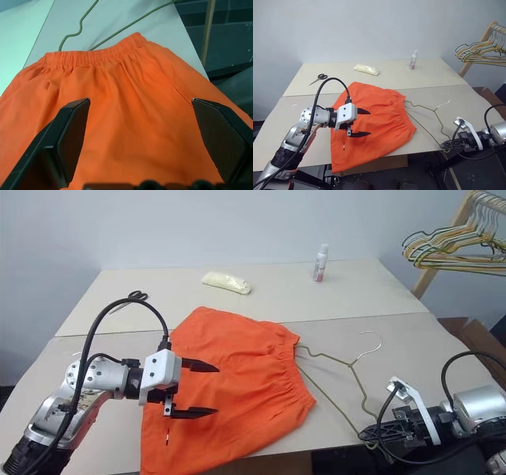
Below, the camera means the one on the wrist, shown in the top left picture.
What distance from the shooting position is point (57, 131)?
6.6 cm

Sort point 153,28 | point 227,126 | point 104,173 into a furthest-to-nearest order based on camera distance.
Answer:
point 153,28 > point 104,173 > point 227,126

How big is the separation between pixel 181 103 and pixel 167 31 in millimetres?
170

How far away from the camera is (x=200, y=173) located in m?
0.149

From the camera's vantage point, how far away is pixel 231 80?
1.255 ft

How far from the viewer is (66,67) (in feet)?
0.975

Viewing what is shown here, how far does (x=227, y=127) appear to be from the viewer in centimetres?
7.0

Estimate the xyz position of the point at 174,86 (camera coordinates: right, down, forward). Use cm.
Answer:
(6.4, -1.3, 20.7)

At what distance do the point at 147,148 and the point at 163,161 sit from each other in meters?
0.023

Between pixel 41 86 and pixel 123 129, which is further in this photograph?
pixel 41 86

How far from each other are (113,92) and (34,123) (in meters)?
0.133

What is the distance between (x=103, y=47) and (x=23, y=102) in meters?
0.184

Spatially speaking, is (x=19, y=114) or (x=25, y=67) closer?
(x=19, y=114)

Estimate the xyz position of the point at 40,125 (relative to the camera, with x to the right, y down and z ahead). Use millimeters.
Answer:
(-128, 44, 233)

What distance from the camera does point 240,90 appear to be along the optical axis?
338 mm

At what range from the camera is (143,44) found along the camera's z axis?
0.267m

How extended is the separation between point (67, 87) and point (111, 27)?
0.614 ft

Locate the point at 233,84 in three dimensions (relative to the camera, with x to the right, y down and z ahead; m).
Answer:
(0.254, -0.028, 0.366)

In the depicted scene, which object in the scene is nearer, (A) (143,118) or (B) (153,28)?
(A) (143,118)

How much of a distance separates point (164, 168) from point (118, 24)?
12.56 inches

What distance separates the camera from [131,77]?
0.785 feet

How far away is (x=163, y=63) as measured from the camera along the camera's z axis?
0.224m

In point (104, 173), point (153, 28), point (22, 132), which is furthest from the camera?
point (153, 28)
